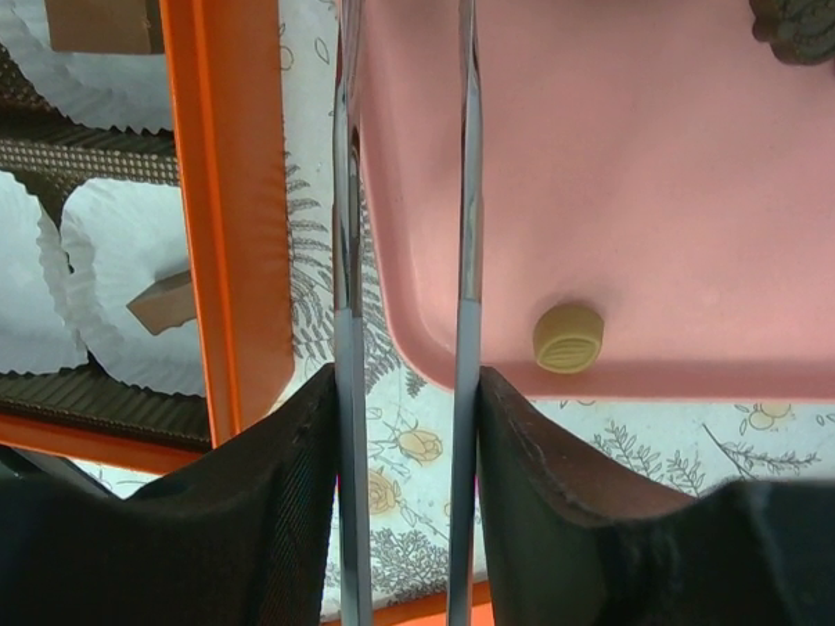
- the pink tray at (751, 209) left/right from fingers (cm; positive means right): 10.6
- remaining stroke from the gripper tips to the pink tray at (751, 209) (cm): 5.9
